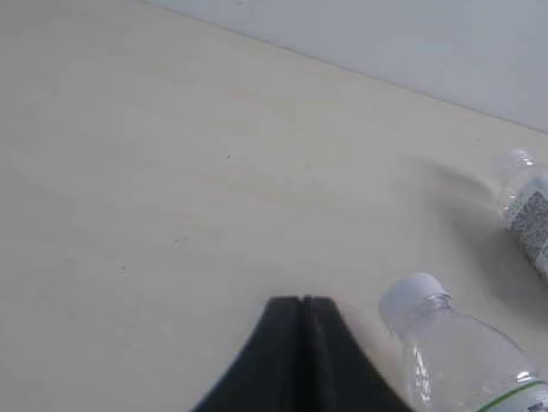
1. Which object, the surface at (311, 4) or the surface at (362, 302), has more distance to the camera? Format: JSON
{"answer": "surface at (311, 4)"}
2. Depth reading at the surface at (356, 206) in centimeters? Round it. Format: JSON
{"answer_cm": 47}
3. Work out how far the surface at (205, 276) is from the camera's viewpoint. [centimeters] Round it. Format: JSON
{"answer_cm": 36}
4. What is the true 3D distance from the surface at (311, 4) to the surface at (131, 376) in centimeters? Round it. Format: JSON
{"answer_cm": 47}
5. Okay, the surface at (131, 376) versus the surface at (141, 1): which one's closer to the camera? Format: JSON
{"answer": "surface at (131, 376)"}
